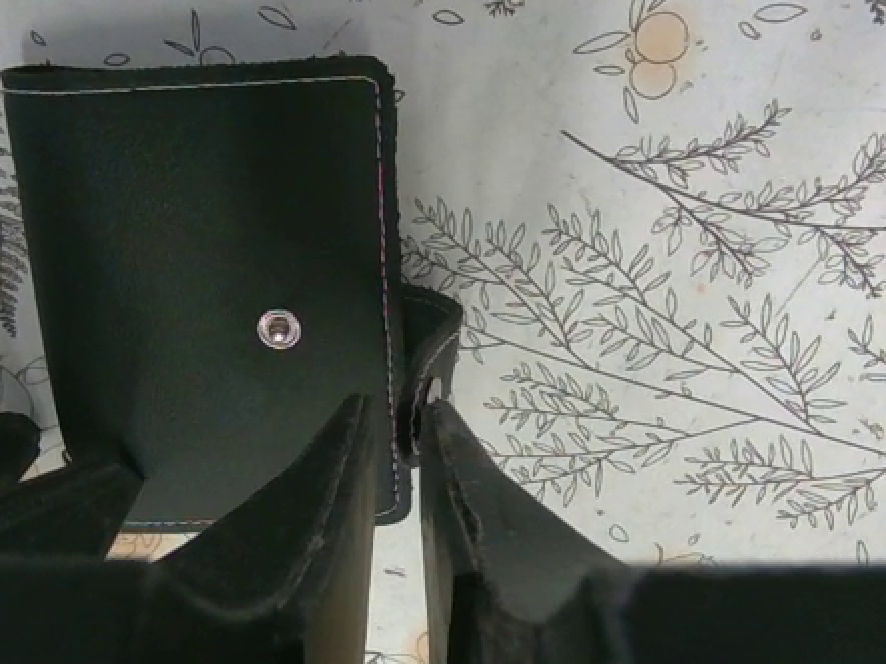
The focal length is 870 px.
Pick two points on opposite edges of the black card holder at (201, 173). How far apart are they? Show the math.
Real size ≈ 7.5 cm
Opposite edges: (37, 301), (401, 284)
Size in the image = √((401 − 37)² + (301 − 284)²) = 364 px
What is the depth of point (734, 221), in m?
0.180
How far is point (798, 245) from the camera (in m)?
0.181
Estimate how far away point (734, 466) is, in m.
0.205
